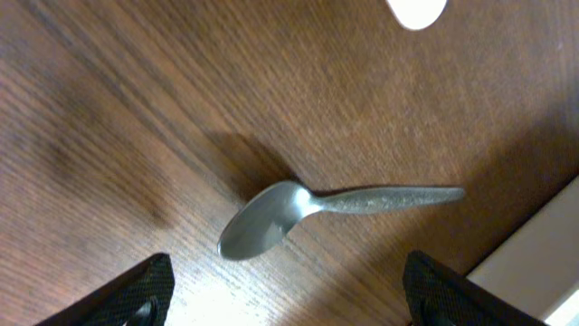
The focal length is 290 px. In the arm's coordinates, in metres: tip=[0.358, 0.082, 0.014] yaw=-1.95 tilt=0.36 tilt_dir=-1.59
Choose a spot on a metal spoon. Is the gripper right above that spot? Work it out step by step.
Metal spoon: at (276, 209)
Where the gripper would land: (270, 235)
Error right in the image ≈ 0.002 m
Error up in the image ≈ 0.011 m
Image right, in the arm's axes = (cos(yaw), sin(yaw)) = (cos(-1.95), sin(-1.95)) = (-0.370, -0.929)
Image up, in the arm's axes = (-sin(yaw), cos(yaw)) = (0.929, -0.370)
Move = error right · image right + error up · image up = 0.002 · (-0.370, -0.929) + 0.011 · (0.929, -0.370) = (0.009, -0.006) m
New position = tip + move = (0.358, 0.082) + (0.009, -0.006) = (0.367, 0.076) m
Distance to move = √(0.009² + (-0.006)²) = 0.011 m
Lined up (within 0.02 m)? 0.011 < 0.02, so yes
